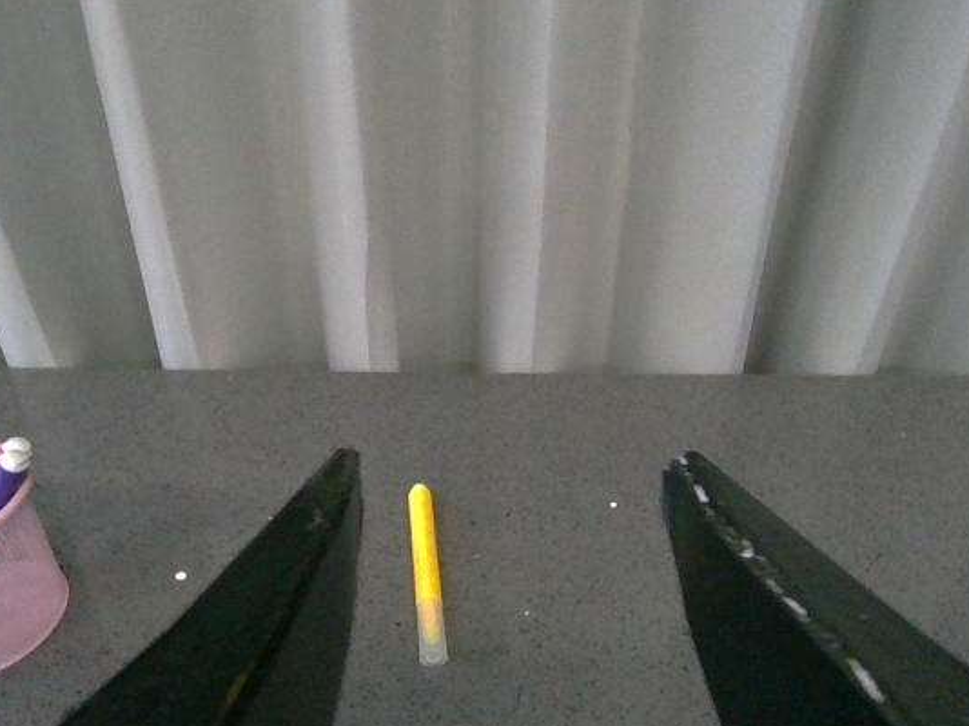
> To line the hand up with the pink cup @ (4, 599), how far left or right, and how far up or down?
238mm to the left and 249mm down
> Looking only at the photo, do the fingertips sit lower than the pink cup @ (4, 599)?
no
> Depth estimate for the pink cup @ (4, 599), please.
~374mm
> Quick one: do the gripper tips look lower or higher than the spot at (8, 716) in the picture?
higher
